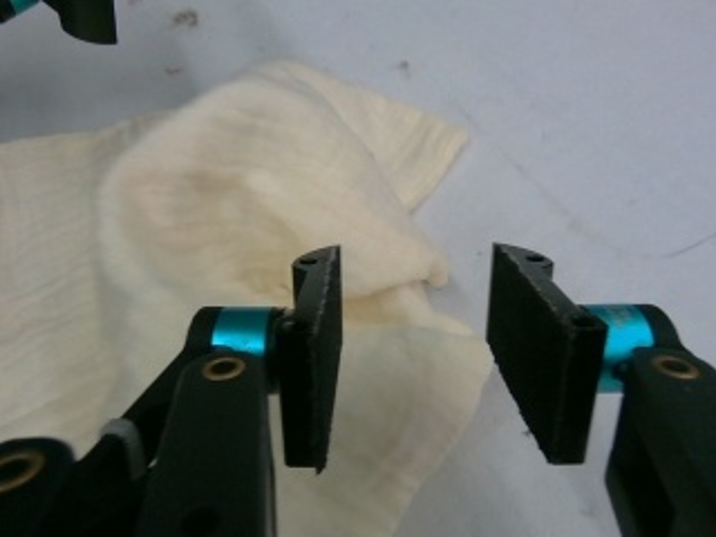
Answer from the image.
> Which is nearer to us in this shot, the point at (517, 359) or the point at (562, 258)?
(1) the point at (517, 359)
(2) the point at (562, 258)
1
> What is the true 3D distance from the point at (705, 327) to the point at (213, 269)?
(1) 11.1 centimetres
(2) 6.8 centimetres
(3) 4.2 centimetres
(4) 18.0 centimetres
4
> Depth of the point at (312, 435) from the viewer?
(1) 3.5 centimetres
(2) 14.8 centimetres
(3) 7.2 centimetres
3
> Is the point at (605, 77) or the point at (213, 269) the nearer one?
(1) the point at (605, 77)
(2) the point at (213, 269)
2
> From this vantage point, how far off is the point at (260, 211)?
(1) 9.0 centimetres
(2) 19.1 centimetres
2
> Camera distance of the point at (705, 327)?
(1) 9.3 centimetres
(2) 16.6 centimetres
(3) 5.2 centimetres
2
